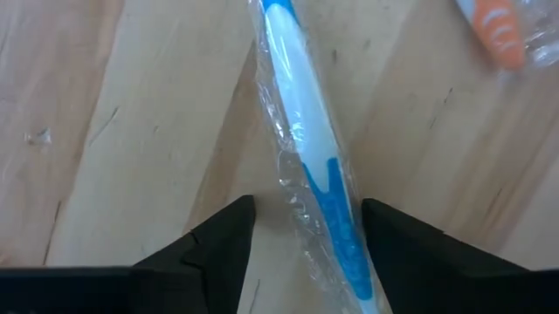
wrapped blue-and-white toothbrush pixel: (311, 166)
